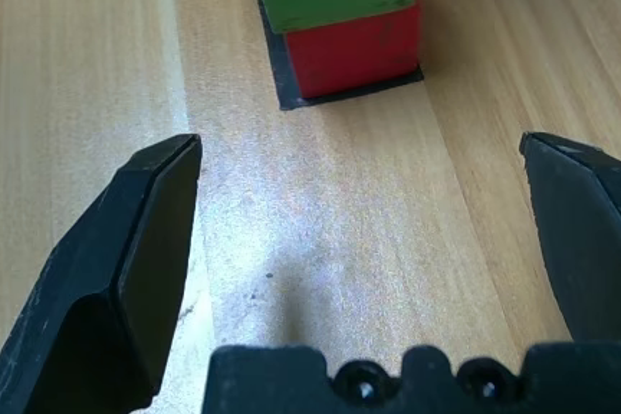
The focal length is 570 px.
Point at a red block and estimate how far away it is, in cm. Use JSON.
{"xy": [341, 56], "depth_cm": 17.5}
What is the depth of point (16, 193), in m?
0.188
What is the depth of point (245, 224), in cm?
17.4
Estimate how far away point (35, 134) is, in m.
0.198
